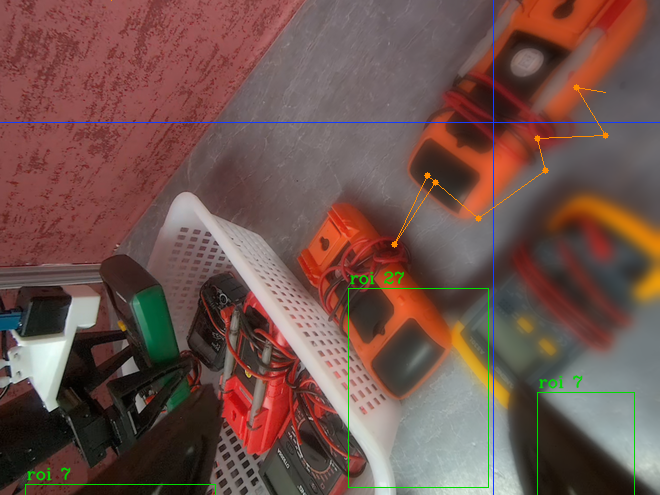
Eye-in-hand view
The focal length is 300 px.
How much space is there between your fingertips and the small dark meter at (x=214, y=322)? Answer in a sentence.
The Euclidean distance from the gripper fingertips to the small dark meter at (x=214, y=322) is 13.4 in.

